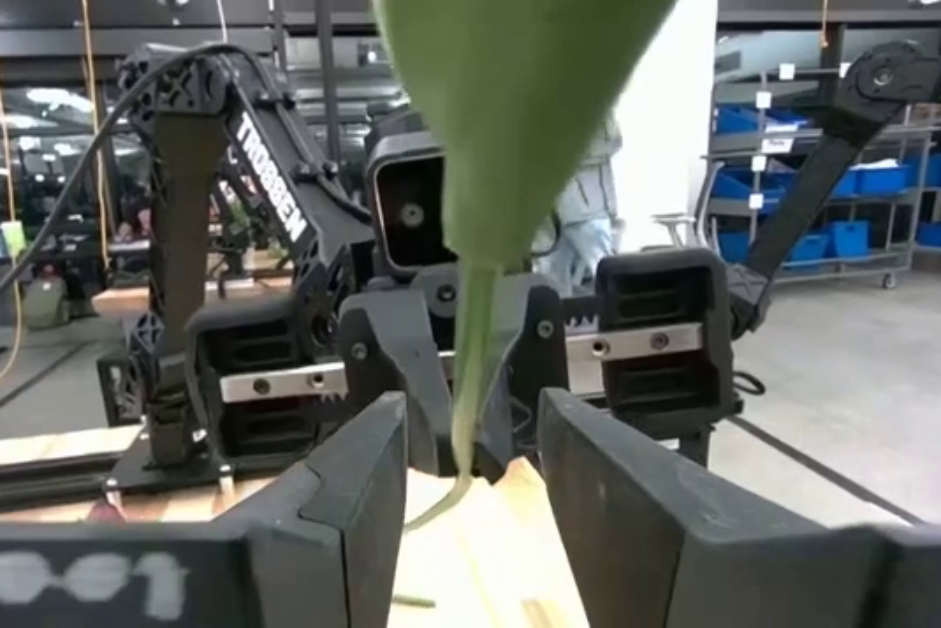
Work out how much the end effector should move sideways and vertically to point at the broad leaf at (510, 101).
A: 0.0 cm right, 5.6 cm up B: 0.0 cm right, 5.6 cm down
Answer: A
